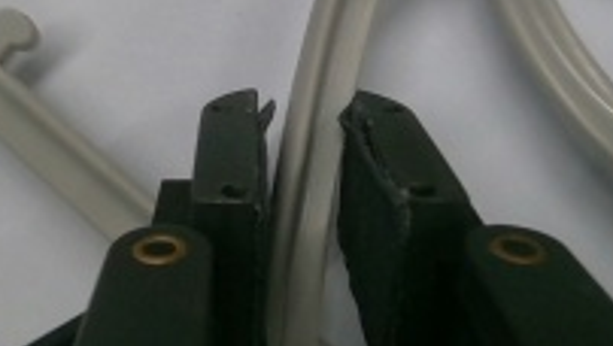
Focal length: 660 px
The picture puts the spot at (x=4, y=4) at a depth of 13 cm.
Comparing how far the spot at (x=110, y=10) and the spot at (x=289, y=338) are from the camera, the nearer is the spot at (x=289, y=338).
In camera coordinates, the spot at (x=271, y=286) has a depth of 9 cm.
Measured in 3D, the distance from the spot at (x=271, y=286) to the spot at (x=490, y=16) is 7 cm.
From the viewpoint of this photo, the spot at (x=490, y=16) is 12 cm away.
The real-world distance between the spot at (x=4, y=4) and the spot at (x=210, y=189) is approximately 8 cm.
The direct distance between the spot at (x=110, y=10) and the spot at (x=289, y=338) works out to 8 cm.
